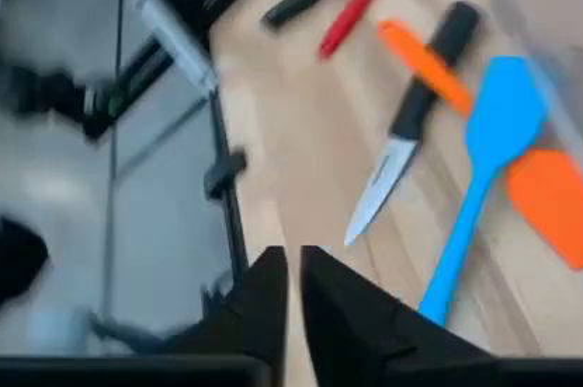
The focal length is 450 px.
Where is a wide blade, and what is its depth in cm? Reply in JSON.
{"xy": [394, 157], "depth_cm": 31.9}
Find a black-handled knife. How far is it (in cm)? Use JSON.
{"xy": [450, 38], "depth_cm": 30.5}
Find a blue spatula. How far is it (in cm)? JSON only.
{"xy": [506, 119], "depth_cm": 25.3}
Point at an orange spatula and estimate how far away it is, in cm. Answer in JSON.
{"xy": [549, 191], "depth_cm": 24.1}
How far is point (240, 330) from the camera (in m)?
0.06
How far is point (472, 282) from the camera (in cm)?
25.5
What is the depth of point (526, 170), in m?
0.25
